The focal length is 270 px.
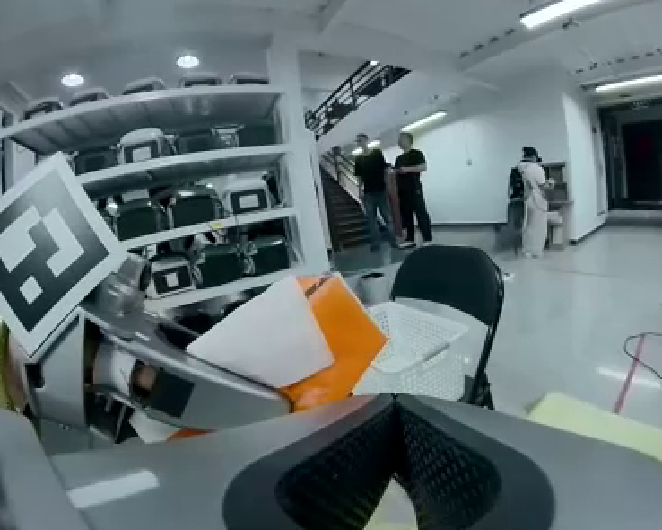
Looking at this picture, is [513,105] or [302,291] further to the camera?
[513,105]

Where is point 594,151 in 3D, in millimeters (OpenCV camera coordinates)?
(4682, -2131, 3250)

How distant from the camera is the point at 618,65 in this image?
203.4 centimetres

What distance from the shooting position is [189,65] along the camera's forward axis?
2.43 m

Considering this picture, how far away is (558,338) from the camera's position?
4.179 feet

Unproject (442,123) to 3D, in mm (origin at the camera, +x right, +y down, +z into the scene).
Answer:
(2114, -2874, 4725)

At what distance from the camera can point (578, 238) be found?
301.7 centimetres

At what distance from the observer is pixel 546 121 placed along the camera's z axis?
2.92 metres

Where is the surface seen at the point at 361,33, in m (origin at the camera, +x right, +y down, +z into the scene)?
(0.198, -2.462, 2.370)

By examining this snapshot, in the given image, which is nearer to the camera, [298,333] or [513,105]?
[298,333]

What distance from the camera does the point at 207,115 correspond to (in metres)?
1.88

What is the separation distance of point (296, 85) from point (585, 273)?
3.35m

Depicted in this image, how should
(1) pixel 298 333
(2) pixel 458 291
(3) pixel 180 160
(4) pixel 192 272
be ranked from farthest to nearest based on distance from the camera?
(4) pixel 192 272, (3) pixel 180 160, (2) pixel 458 291, (1) pixel 298 333

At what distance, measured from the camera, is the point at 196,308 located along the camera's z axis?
2069 millimetres

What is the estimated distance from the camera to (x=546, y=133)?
2978 millimetres

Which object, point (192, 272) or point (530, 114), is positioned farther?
point (530, 114)

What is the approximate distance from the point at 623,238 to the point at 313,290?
505.1 centimetres

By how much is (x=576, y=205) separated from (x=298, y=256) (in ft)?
13.01

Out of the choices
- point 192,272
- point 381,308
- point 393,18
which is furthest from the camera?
point 393,18

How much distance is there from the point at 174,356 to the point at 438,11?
11.057 ft

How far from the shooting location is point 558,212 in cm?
291.1

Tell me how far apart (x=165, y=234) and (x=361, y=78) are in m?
5.49

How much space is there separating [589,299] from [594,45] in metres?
3.51
